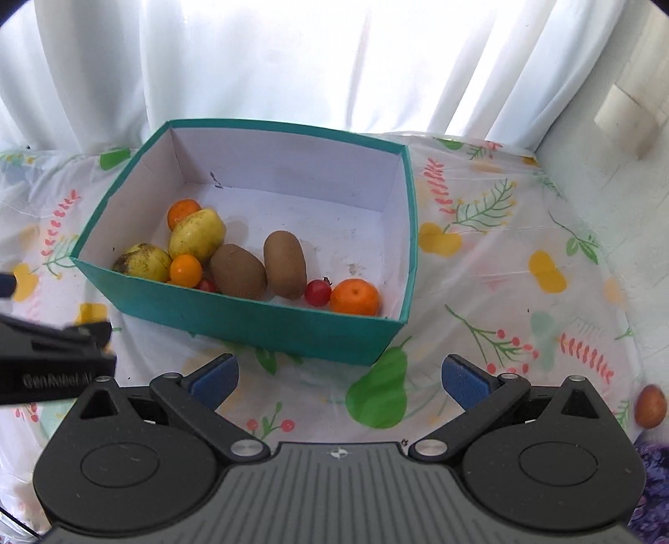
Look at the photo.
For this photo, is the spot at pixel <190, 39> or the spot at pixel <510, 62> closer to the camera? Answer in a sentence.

Of the spot at pixel <190, 39> and the spot at pixel <510, 62>, the shallower in depth is the spot at pixel <190, 39>.

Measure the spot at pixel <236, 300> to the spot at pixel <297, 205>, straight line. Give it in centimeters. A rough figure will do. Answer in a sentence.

The vector from the spot at pixel <236, 300> to the spot at pixel <297, 205> has a length of 22 cm.

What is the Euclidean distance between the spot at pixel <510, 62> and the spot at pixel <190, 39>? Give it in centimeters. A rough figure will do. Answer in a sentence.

The actual distance between the spot at pixel <510, 62> and the spot at pixel <190, 39> is close to 47 cm.

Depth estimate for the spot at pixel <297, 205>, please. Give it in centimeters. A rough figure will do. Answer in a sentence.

The distance from the camera to the spot at pixel <297, 205> is 39 cm.

